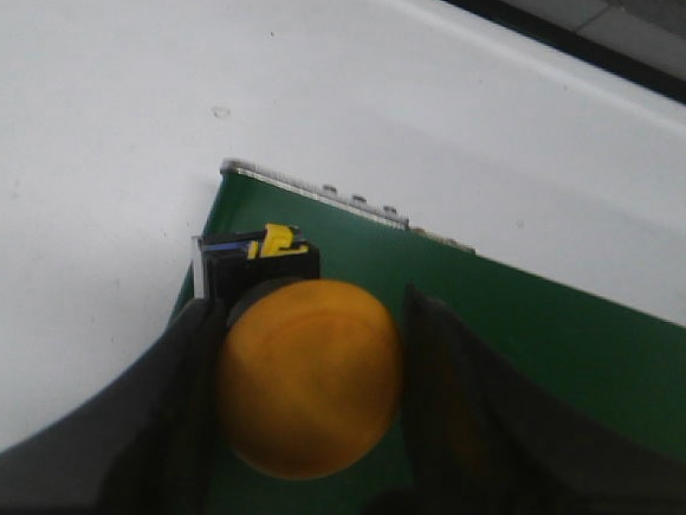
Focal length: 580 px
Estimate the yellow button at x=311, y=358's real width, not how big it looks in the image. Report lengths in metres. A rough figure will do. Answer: 0.04 m.
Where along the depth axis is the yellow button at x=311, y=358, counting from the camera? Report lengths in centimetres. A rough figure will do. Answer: 11 cm.
